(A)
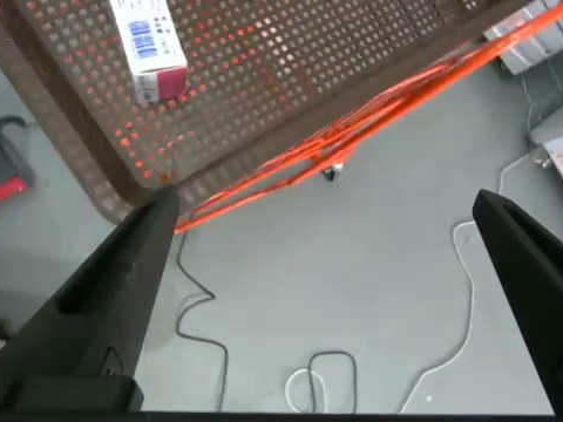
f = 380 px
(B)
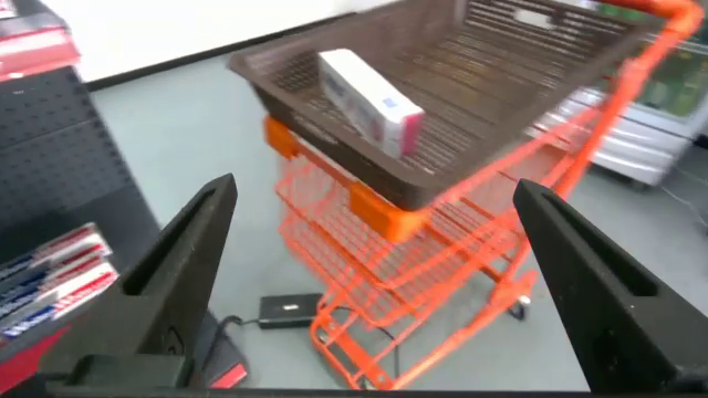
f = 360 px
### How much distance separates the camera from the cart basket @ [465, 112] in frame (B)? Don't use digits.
Forty-eight centimetres

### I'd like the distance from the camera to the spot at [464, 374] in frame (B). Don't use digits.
Ninety-nine centimetres

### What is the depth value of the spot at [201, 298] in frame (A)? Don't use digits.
One hundred seven centimetres

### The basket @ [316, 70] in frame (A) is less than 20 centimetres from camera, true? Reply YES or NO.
NO

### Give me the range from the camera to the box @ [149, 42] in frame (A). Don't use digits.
Thirty centimetres

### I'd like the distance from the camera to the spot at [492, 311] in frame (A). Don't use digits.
One hundred twenty-eight centimetres

